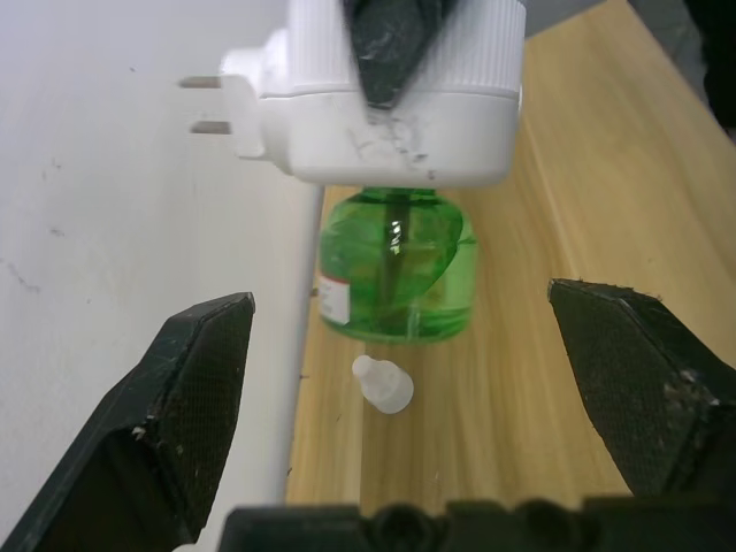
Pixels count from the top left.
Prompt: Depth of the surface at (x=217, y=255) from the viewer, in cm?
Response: 30.4 centimeters

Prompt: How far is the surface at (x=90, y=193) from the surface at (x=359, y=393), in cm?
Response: 18.7 centimeters

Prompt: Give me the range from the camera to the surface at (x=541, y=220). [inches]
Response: 11.4 inches

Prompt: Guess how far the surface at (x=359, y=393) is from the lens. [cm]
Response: 28.3 centimeters

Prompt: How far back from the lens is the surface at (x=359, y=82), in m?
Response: 0.084 meters

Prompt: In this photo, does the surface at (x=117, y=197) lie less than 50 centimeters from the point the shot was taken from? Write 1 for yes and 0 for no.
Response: 1

